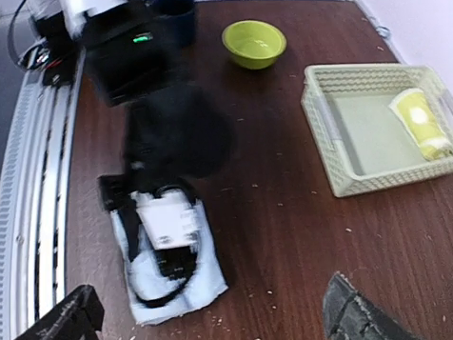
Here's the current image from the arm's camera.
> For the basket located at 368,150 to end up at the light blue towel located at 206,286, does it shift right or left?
left
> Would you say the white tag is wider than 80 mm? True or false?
False.
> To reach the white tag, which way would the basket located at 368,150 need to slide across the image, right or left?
left
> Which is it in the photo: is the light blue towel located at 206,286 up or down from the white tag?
down
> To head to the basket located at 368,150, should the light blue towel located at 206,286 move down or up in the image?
up
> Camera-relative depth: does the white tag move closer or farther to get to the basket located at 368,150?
farther
